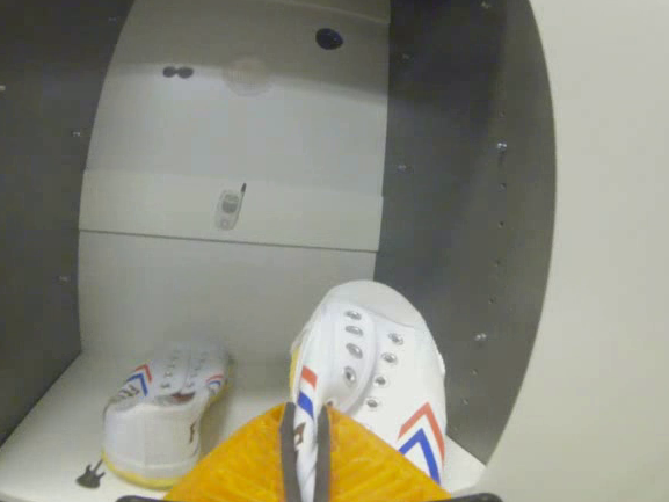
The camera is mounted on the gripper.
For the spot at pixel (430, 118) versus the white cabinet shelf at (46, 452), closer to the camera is the white cabinet shelf at (46, 452).
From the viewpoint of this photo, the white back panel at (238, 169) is 40 centimetres away.
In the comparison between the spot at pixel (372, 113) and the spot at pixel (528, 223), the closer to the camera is the spot at pixel (528, 223).
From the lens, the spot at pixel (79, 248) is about 34 centimetres away.
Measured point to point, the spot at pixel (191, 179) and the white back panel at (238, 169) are 5 centimetres apart.
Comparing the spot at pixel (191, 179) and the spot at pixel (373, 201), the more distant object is the spot at pixel (373, 201).
